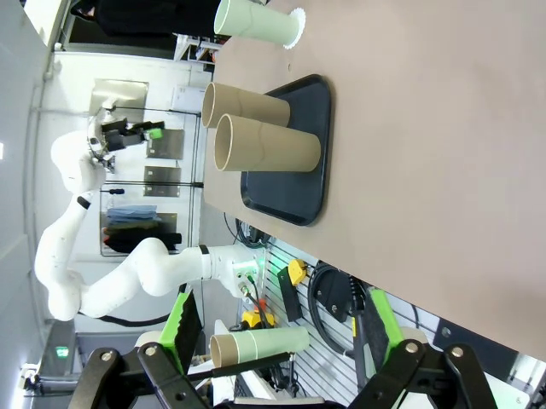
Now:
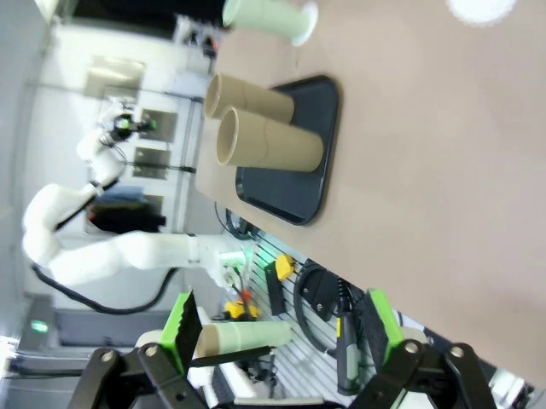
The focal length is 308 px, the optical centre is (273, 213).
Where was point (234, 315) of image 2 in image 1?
[251, 324]
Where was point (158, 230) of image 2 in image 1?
[174, 248]
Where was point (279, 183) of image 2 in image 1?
[282, 187]
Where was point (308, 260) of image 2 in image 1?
[319, 262]
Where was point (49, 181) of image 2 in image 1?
[59, 206]
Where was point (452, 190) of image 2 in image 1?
[451, 173]
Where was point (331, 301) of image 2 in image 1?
[345, 301]
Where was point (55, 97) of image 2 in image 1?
[61, 122]
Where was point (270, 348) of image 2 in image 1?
[289, 355]
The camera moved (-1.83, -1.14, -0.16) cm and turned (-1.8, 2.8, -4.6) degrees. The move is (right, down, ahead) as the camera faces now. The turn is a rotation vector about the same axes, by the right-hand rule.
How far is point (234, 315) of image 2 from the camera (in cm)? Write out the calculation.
In image 1: (251, 324)
Lens distortion: too large to triangulate
Depth ≈ 91.5 cm
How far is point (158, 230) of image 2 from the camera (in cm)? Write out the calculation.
In image 1: (174, 248)
Lens distortion: too large to triangulate
Depth ≈ 411.7 cm
